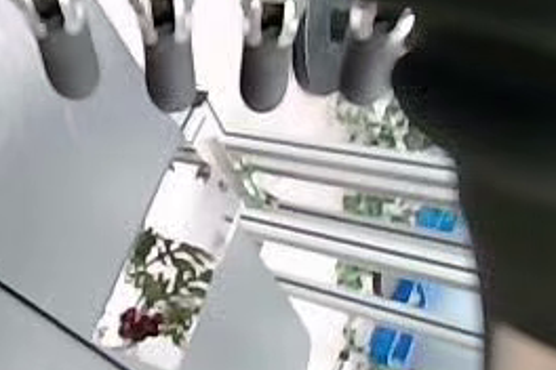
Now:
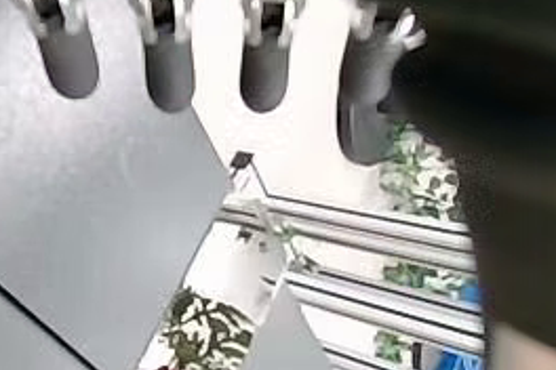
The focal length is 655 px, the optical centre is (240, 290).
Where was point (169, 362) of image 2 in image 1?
[136, 303]
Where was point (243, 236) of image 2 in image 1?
[202, 176]
